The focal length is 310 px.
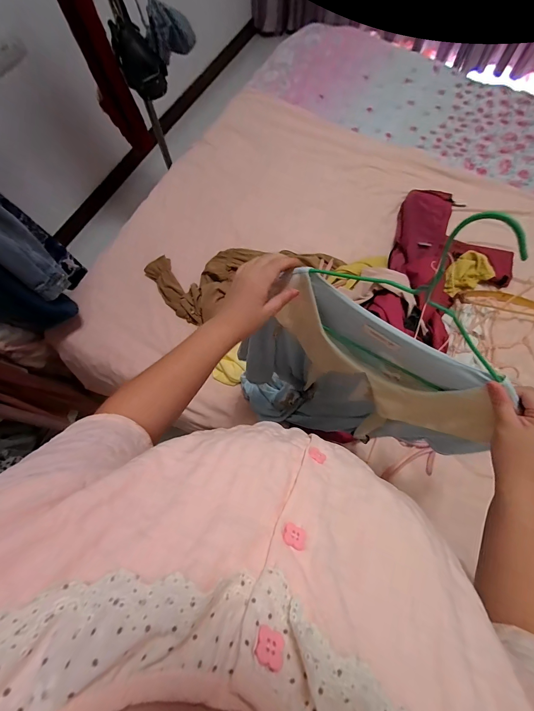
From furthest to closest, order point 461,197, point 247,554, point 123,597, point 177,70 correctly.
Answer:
point 177,70 → point 461,197 → point 247,554 → point 123,597

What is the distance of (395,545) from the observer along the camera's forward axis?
0.217 metres

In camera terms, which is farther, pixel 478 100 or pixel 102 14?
pixel 478 100

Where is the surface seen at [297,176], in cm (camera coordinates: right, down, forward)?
(10.3, -60.7, 103.9)

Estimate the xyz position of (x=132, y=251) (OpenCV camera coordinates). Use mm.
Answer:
(-428, -329, 974)

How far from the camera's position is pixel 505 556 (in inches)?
12.65

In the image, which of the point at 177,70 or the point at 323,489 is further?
the point at 177,70

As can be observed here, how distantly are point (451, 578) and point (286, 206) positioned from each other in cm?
106.1

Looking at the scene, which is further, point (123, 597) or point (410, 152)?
point (410, 152)

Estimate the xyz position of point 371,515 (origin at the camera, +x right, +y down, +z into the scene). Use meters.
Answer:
(0.080, 0.123, 0.234)

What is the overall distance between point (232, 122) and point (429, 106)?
0.732m

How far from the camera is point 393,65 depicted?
46.58 inches

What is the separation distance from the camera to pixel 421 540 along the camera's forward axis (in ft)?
0.735

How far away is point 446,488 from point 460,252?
2.147ft

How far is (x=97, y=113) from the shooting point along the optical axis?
5.197 ft

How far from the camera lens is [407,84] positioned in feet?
3.778

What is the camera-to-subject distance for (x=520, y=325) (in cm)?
85.8

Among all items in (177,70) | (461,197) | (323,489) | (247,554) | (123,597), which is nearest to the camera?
(123,597)

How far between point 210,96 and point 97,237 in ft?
3.537

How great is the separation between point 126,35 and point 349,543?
1286 mm

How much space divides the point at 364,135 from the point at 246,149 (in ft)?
1.381

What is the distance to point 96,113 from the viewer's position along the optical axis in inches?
62.28

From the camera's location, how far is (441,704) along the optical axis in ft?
0.490
